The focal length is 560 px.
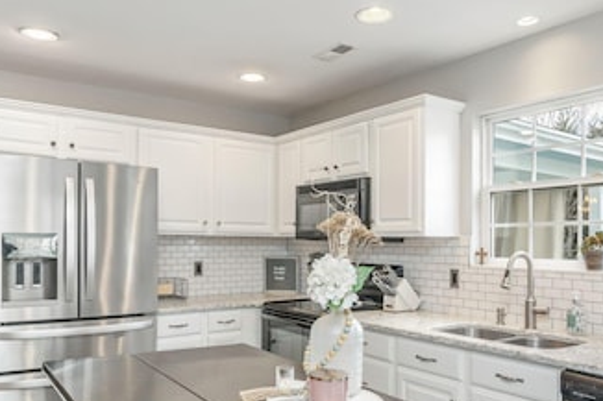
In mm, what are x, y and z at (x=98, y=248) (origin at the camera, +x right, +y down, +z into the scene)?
(-1209, 297, 3341)

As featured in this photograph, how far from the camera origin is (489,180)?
11.1 feet

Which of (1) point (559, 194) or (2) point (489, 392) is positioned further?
(1) point (559, 194)

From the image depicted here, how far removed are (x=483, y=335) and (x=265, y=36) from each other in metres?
2.06

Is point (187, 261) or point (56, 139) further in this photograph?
point (187, 261)

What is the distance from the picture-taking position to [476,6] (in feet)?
9.05

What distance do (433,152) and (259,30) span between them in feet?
4.01

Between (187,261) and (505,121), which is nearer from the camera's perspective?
(505,121)

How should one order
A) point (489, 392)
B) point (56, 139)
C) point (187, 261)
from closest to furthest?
point (489, 392), point (56, 139), point (187, 261)

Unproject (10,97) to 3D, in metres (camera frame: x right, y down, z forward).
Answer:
(-1.95, -0.68, 3.84)

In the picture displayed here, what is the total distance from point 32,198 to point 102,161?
570mm

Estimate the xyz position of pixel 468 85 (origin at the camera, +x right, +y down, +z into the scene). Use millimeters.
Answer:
(1035, -696, 3464)

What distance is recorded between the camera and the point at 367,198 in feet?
12.0

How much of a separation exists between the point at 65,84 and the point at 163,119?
734 mm

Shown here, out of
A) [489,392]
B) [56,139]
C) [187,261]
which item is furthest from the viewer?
[187,261]

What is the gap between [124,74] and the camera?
392 cm

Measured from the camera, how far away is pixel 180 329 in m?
3.67

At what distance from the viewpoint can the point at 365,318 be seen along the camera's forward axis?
10.7ft

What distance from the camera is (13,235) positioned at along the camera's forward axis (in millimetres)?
3107

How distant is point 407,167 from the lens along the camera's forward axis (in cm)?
339

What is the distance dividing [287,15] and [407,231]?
1412 millimetres

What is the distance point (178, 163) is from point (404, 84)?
171cm

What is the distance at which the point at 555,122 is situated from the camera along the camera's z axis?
3.11 metres
